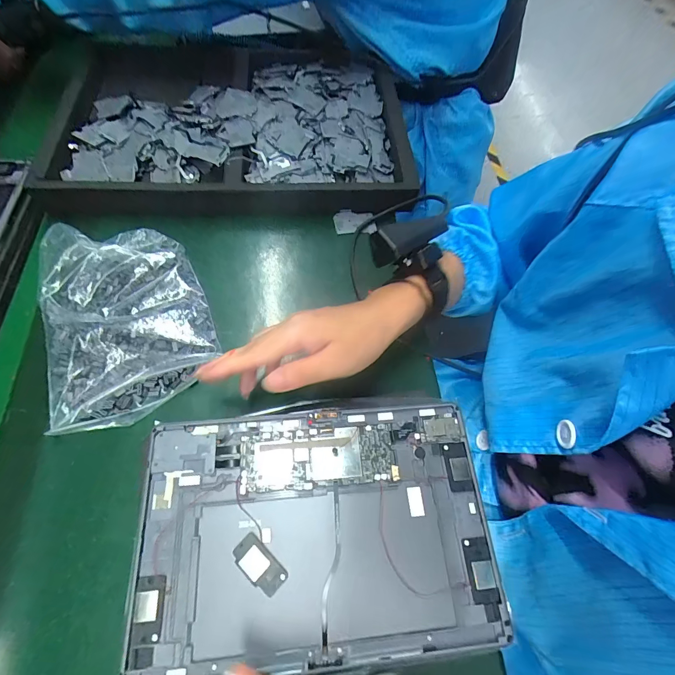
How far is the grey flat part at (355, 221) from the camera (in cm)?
42.9
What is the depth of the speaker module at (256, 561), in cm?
25.0
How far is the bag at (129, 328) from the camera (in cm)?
33.8
